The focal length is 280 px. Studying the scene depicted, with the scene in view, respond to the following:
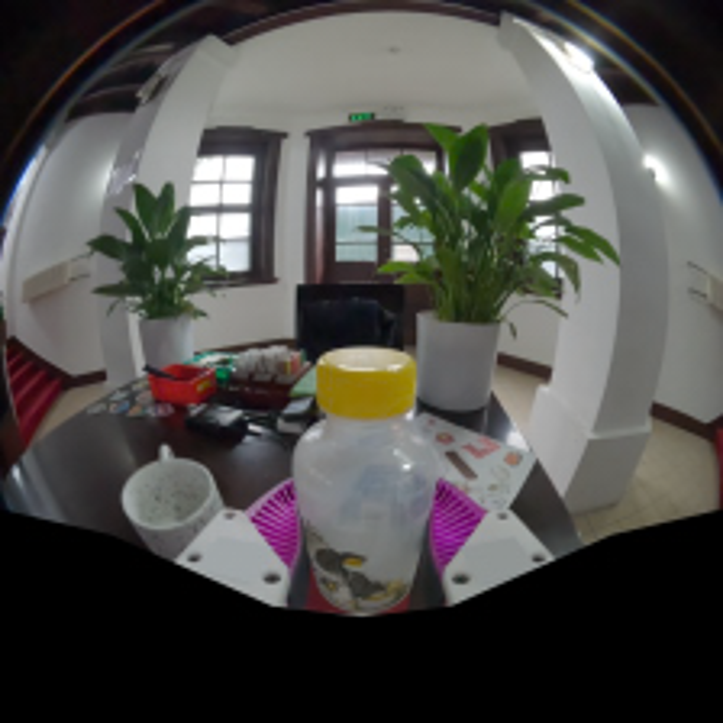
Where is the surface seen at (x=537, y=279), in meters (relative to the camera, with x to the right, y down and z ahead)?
(0.338, -0.157, 0.453)

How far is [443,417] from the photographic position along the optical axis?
456 mm

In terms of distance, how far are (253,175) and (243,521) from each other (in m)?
3.93

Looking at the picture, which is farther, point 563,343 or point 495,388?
point 495,388

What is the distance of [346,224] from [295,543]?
3713mm

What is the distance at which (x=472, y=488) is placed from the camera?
0.917 feet

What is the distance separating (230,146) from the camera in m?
2.48

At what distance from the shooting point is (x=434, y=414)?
46.7 cm

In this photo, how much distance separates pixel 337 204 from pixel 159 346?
3348 mm

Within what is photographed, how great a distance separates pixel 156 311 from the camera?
55.3 cm

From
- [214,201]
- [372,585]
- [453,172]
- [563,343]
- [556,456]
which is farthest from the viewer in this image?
[214,201]

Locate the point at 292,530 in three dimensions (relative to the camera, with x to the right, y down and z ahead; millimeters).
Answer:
(-27, 67, 93)

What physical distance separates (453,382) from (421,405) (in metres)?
0.08

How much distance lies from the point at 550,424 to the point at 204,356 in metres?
1.42

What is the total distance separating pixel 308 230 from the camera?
3.08 metres

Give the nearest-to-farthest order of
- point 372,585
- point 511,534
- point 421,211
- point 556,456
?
point 511,534
point 372,585
point 421,211
point 556,456

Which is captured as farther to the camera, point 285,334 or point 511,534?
point 285,334

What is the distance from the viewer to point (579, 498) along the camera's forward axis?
84.0cm

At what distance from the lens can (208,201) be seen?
261.7cm

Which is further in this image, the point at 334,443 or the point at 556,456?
the point at 556,456

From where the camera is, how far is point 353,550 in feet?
0.30

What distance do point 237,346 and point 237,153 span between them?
8.345 ft

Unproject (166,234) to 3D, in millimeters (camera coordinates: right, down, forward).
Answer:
(-478, -308, 508)
